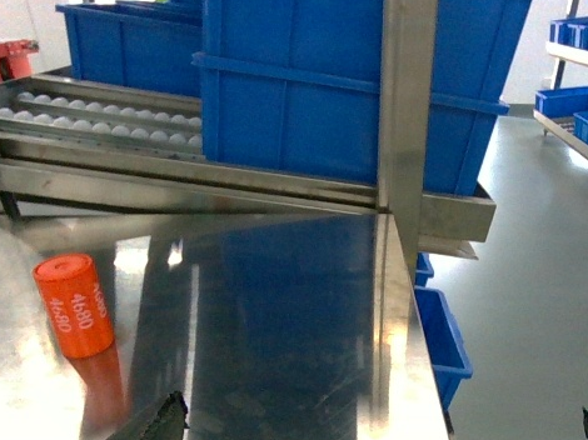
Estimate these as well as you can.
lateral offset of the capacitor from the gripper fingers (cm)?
23.6 left

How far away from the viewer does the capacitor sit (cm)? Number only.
42.1

